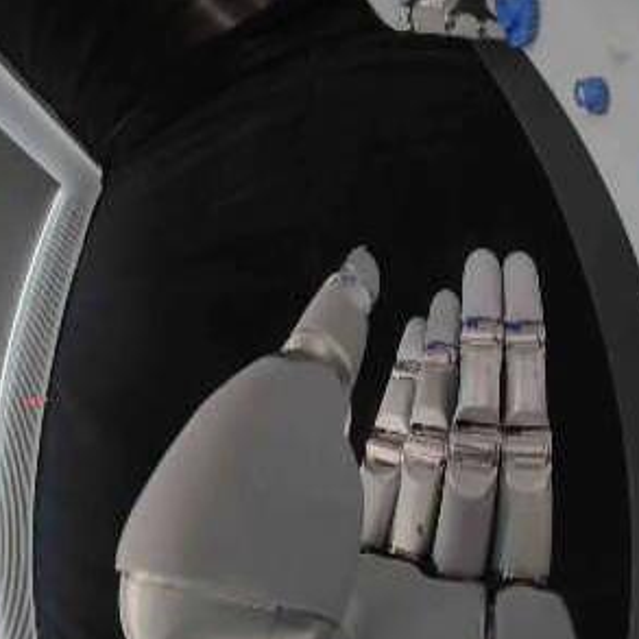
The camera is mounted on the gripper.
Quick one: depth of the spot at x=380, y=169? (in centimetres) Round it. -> approximately 84 centimetres
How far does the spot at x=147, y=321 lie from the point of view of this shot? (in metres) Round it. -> approximately 0.90 metres
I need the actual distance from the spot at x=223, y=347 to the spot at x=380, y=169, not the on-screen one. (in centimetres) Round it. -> approximately 60 centimetres
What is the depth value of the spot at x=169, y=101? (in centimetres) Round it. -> approximately 137 centimetres
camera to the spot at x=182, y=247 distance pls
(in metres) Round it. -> approximately 0.98 metres
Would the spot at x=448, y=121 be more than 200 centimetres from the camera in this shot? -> nope
